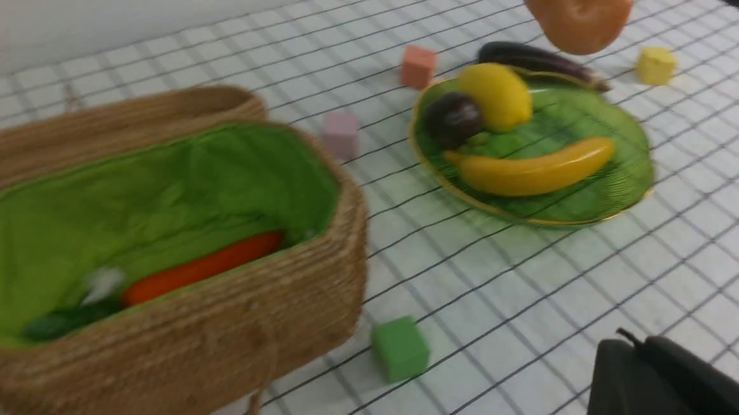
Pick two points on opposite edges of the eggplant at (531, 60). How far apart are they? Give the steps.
Real size ≈ 15.3 cm
Edges: (480, 48), (601, 77)
Size in pixels = √((601 - 480)² + (77 - 48)²) = 124 px
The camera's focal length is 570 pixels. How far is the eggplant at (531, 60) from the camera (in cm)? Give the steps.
Distance from the camera = focal length · real size / size in pixels = 570 · 15.3 / 124 = 70.3 cm
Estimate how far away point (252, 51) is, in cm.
72.0
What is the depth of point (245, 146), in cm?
44.9
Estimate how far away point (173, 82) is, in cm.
66.6
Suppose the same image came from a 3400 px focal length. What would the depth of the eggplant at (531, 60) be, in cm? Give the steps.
Distance from the camera = focal length · real size / size in pixels = 3400 · 15.3 / 124 = 419.5 cm
